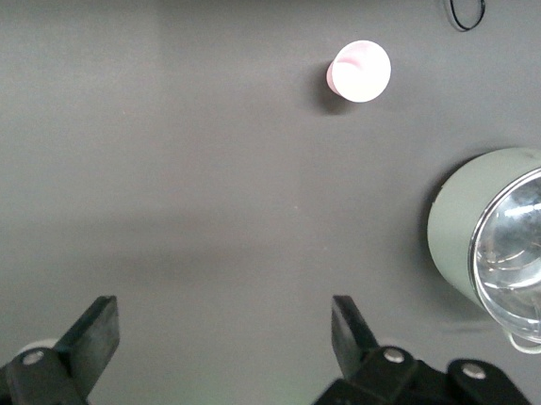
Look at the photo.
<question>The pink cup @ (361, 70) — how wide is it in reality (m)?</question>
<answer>0.080 metres</answer>
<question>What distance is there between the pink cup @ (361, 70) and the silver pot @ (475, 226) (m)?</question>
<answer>0.253 metres</answer>
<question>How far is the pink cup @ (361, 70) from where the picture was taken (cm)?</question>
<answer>50.8 centimetres</answer>
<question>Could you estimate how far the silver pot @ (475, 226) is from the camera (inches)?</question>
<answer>17.9 inches</answer>
